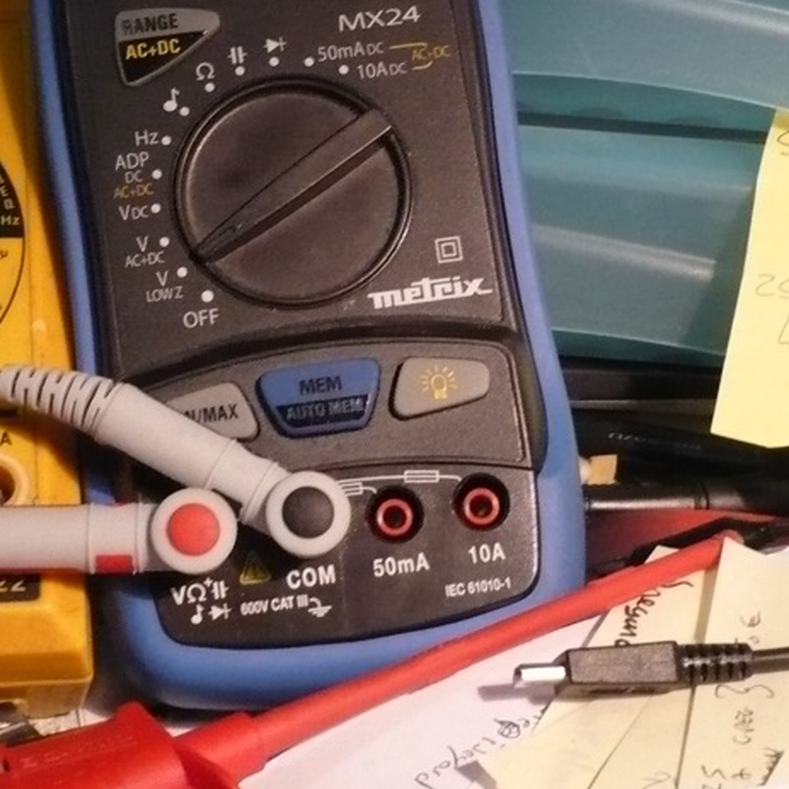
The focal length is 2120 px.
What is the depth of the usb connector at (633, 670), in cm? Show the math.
Opposite edges: (513, 677), (752, 661)
Real size ≈ 4.2 cm
Size in pixels = √((752 − 513)² + (677 − 661)²) = 240 px
Depth = focal length × real size ÷ size in pixels = 2120 × 4.2 ÷ 240 = 37.1 cm
